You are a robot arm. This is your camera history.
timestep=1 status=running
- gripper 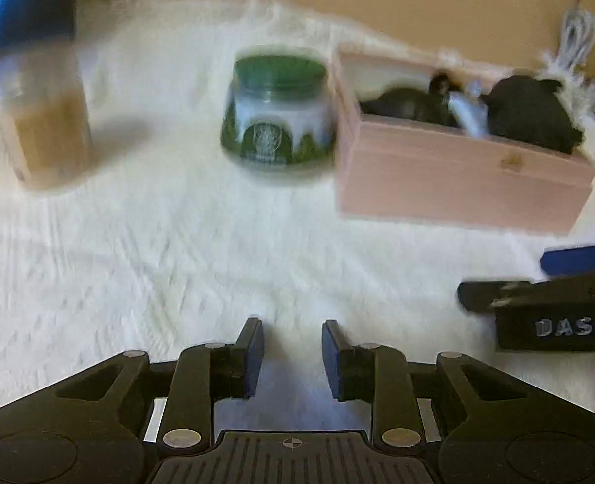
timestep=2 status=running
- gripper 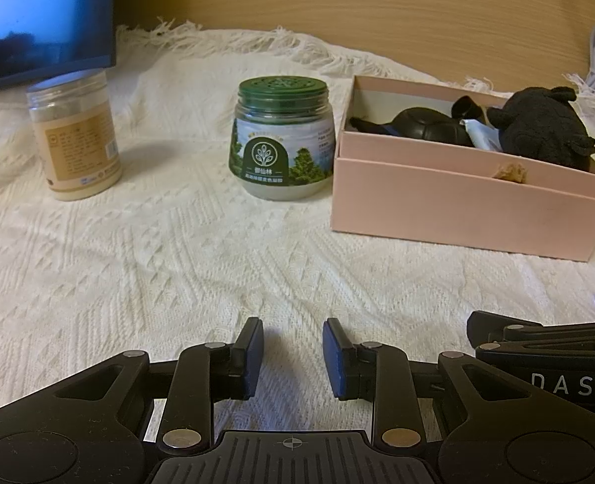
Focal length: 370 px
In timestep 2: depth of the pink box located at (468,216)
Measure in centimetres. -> approximately 21.3 centimetres
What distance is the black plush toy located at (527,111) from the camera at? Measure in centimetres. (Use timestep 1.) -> approximately 23.5 centimetres
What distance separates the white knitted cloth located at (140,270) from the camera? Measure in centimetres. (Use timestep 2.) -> approximately 18.8 centimetres
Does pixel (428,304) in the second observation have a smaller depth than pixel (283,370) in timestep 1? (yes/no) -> no
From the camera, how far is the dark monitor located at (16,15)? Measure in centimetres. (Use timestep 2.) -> approximately 33.4 centimetres
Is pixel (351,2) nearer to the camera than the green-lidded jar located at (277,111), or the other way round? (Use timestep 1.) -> the green-lidded jar located at (277,111)
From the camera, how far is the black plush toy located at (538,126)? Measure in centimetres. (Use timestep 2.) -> approximately 22.4 centimetres
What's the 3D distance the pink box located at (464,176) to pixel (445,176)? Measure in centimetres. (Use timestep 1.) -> approximately 1.3 centimetres
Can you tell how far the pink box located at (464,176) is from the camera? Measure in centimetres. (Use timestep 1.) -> approximately 21.2 centimetres
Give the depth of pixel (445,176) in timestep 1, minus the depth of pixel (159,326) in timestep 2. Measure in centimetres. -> 5.5 centimetres
